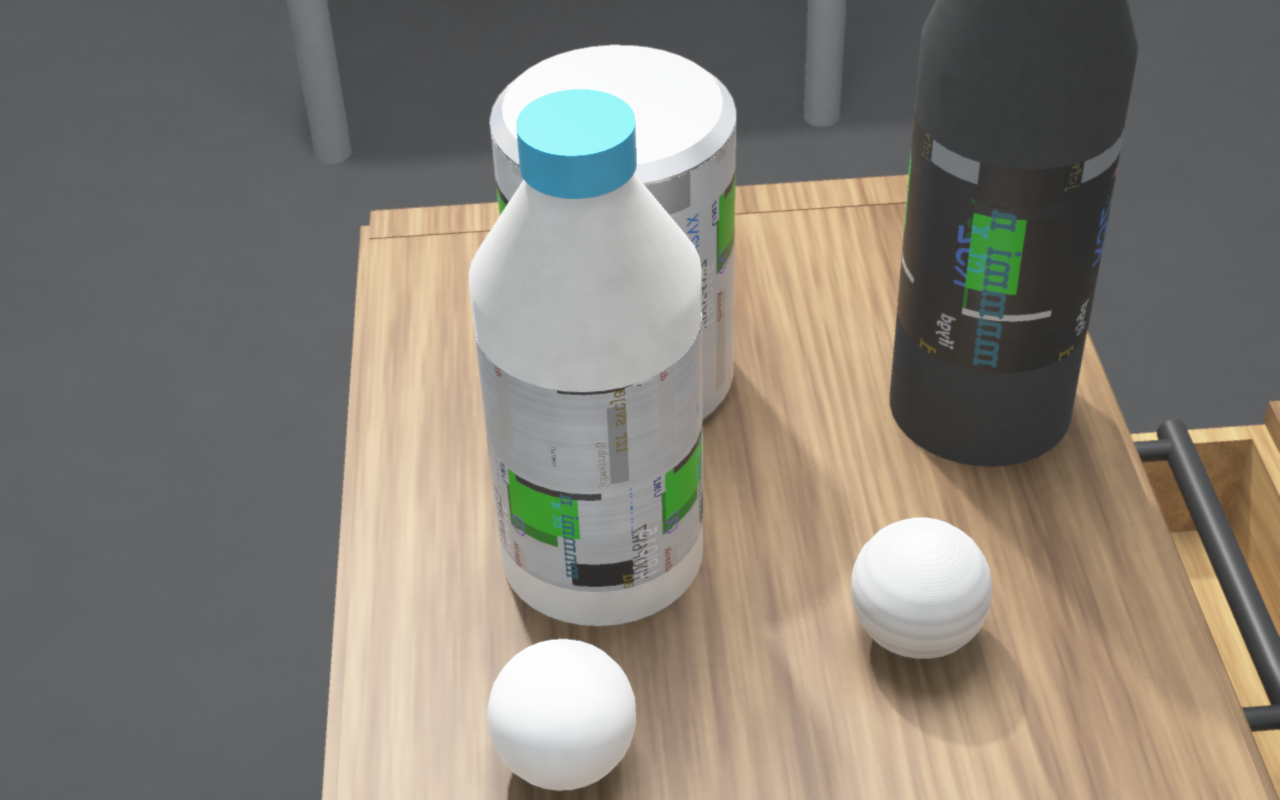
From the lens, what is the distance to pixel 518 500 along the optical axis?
19.87 inches

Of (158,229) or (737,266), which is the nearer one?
(737,266)

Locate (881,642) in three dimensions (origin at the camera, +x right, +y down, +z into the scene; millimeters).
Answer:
(68, 68, 503)

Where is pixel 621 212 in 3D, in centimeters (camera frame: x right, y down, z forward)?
(-0.5, -4.7, 45.2)

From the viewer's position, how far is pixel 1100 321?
3.950 feet

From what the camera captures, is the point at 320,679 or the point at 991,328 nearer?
the point at 991,328

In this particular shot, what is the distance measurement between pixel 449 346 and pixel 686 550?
0.142 meters

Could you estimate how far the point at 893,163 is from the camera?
134.7 centimetres

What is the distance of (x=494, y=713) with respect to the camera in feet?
1.542

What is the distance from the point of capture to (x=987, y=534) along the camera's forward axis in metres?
0.551

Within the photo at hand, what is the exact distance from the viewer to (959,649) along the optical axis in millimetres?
518

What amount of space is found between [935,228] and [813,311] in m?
0.113

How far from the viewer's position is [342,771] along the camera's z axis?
0.492 metres

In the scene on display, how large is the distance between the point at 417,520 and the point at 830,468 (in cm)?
13.3

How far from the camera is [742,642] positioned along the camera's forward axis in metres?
0.522

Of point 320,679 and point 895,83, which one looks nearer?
point 320,679

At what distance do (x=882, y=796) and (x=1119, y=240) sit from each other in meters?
0.864
